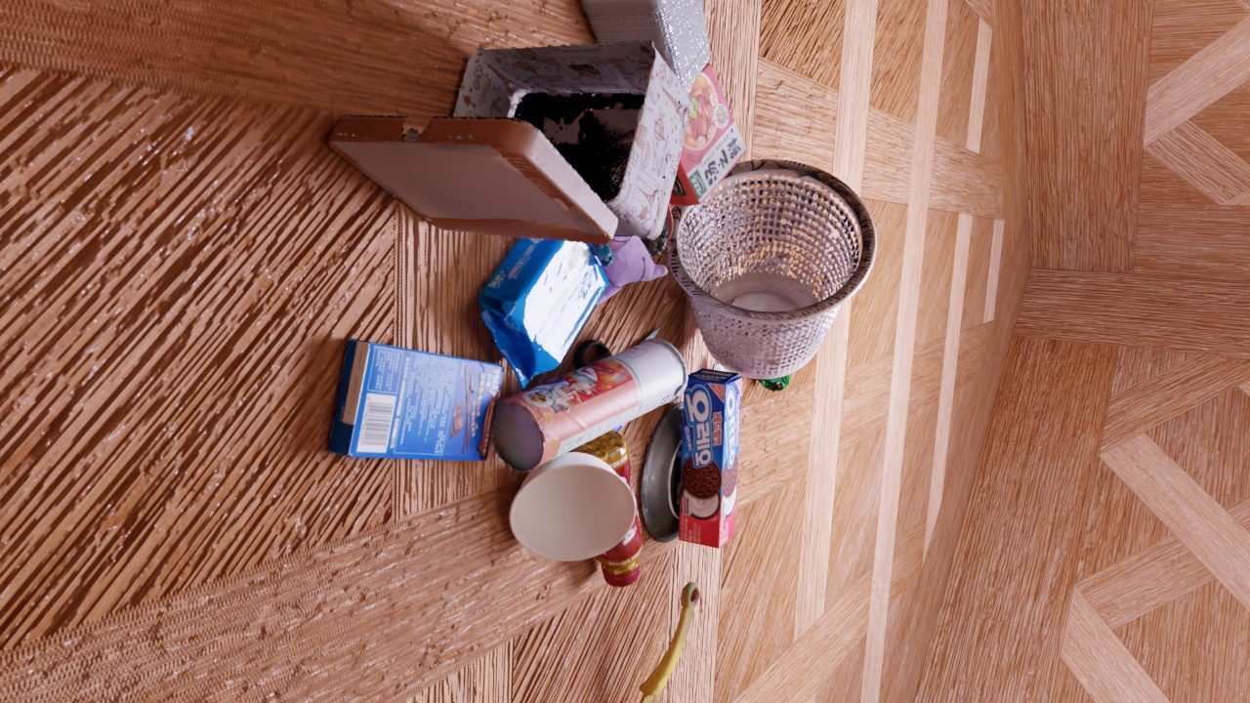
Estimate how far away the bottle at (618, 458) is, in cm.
94.4
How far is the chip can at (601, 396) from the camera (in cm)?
86.0
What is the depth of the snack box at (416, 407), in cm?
71.2
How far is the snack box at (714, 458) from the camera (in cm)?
107.8
